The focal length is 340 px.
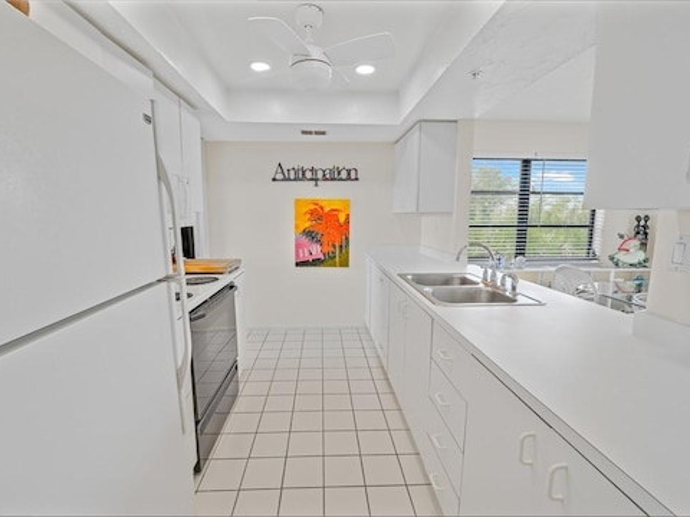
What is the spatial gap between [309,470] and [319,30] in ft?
8.58

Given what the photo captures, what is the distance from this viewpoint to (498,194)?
432cm

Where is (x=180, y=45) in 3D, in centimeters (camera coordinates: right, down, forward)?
(-101, -130, 207)

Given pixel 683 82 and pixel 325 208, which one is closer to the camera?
pixel 683 82

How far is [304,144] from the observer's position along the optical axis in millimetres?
3949

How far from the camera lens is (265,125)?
10.6 ft

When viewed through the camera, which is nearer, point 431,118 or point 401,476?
point 401,476

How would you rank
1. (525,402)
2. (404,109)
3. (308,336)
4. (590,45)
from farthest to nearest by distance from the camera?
(308,336)
(404,109)
(590,45)
(525,402)

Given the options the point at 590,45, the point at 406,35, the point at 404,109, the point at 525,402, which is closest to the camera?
the point at 525,402

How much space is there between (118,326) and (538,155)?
4.59m

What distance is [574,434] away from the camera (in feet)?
2.46

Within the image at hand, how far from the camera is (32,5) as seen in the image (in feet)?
4.08

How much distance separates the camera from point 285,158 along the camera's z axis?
3.97 meters

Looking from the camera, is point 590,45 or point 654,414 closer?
point 654,414

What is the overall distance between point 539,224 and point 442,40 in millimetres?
3169

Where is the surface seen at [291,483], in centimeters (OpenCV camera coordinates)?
(-29, 118, 180)

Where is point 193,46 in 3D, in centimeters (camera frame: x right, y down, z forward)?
(-101, -141, 227)

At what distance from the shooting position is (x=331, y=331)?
4.20 m

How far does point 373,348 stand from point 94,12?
329 centimetres

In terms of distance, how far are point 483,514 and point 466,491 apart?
13cm

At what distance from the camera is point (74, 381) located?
26.5 inches

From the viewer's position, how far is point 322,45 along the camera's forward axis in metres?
2.35

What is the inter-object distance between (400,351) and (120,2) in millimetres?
2381
